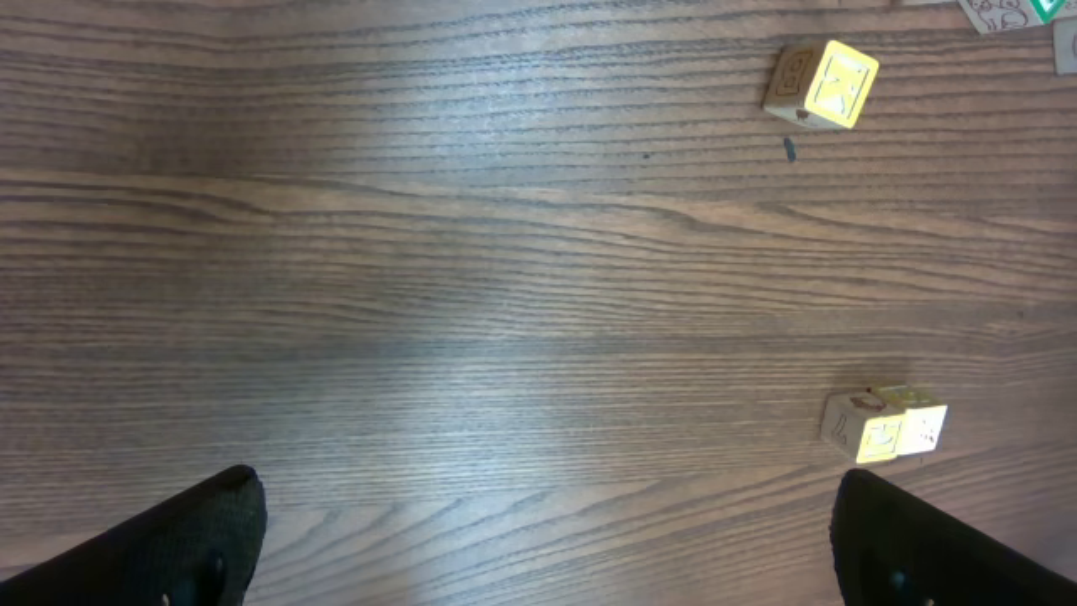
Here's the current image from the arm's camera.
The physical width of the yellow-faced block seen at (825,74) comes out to 4.1 centimetres.
